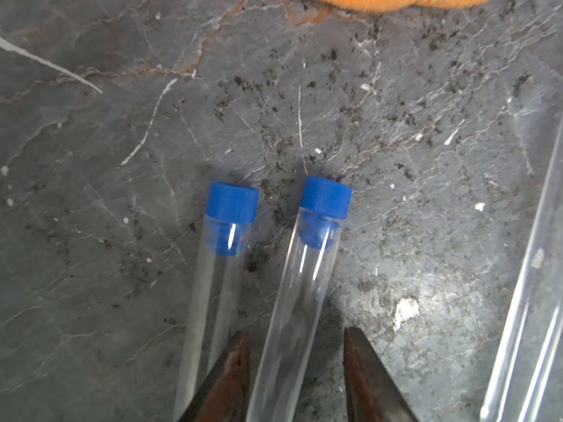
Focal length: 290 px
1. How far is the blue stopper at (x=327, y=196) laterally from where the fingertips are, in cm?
1.0cm to the right
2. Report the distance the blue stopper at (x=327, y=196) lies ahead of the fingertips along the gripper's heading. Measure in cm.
2.0cm
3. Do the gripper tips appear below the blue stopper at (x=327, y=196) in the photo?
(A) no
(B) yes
B
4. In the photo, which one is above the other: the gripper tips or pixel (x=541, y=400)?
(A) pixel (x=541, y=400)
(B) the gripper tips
B
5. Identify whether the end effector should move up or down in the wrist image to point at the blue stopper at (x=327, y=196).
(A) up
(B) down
A
